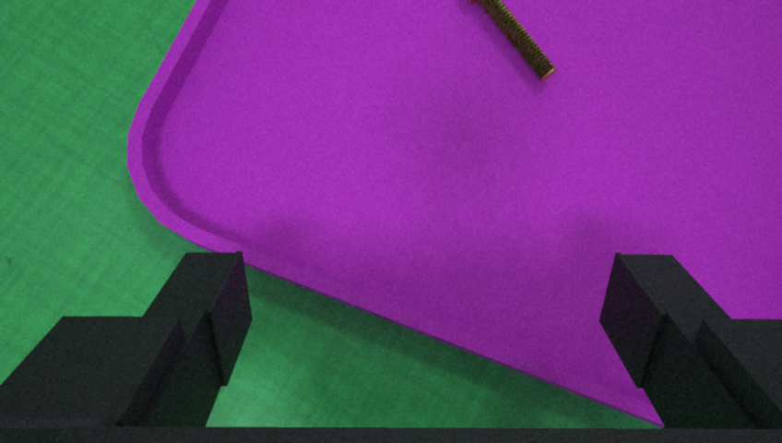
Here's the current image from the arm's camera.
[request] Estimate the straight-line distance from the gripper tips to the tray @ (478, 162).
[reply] ~8.2 centimeters.
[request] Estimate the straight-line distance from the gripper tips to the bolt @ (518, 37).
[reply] ~12.5 centimeters.
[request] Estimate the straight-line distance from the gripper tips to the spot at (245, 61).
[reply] ~12.8 centimeters.
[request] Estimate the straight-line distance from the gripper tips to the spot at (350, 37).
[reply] ~12.4 centimeters.
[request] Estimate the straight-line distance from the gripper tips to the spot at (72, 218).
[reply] ~14.0 centimeters.
